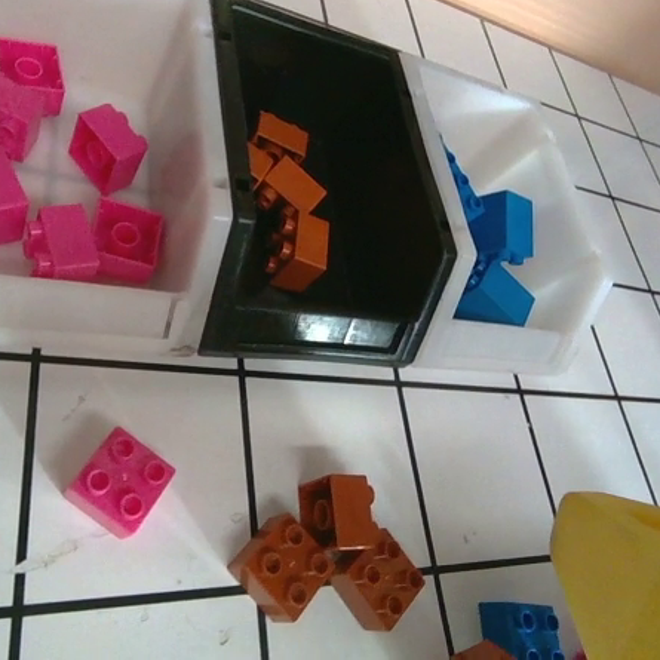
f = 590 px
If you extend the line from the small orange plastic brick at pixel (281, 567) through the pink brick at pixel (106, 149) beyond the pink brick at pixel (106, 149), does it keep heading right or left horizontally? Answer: Left
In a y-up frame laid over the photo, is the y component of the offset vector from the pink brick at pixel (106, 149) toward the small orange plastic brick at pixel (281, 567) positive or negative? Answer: Negative
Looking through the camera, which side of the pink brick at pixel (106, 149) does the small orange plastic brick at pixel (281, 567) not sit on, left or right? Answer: Left
